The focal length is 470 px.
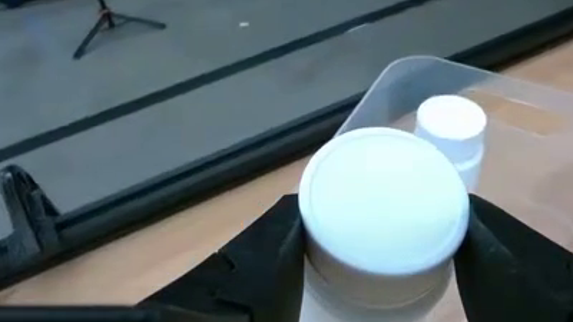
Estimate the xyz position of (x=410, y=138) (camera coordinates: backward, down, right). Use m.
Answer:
(-0.102, -0.005, 0.028)

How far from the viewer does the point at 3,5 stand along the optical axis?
2.25m

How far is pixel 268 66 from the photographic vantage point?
170.9 cm

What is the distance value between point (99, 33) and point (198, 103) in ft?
2.31

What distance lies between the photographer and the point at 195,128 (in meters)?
1.53

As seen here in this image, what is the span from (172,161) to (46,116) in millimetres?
554

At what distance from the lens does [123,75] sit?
177.4cm

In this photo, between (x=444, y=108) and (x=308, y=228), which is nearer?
(x=308, y=228)

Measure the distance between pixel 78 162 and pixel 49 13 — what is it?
1041 millimetres

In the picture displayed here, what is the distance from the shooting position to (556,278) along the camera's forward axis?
64 mm

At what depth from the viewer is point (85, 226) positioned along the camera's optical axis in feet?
0.93

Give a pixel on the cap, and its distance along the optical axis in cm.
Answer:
(377,282), 8.8 cm

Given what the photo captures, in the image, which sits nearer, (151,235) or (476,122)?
(476,122)

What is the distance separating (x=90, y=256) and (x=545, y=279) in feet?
0.90

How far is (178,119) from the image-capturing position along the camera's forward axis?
1.57m

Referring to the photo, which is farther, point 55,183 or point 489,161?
point 55,183

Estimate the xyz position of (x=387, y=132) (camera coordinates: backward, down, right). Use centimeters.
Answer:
(-10.3, -0.7, 2.3)

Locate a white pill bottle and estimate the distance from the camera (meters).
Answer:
(384,196), 0.093 meters

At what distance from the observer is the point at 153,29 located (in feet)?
6.43
